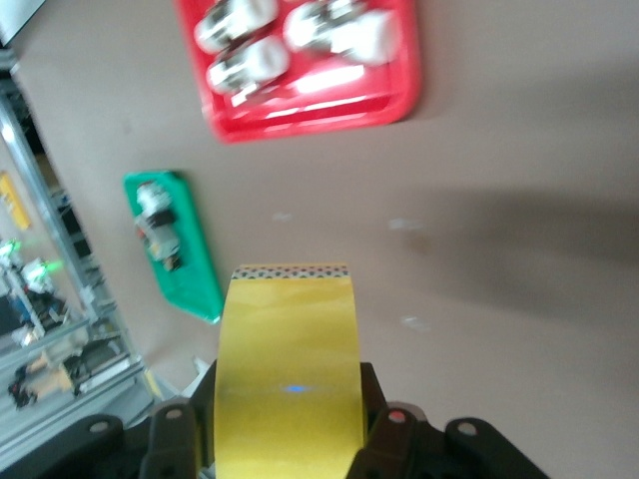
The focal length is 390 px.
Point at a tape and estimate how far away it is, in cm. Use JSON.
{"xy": [290, 418], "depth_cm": 13.3}
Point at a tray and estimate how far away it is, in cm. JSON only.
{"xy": [326, 94], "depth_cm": 42.9}
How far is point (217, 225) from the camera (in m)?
0.721
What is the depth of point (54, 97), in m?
1.079
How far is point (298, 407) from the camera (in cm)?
13.4
